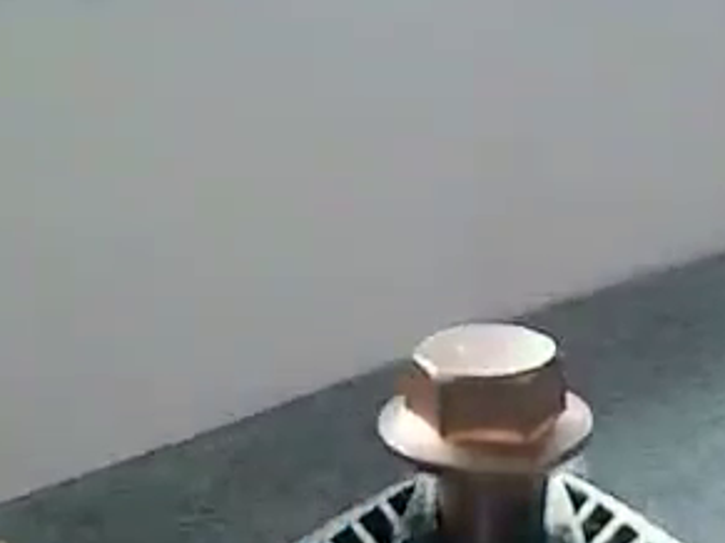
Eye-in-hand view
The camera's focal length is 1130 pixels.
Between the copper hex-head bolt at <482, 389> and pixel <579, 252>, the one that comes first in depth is the copper hex-head bolt at <482, 389>.
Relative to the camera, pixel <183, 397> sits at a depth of 514 mm.
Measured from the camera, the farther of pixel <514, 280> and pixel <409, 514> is pixel <514, 280>.
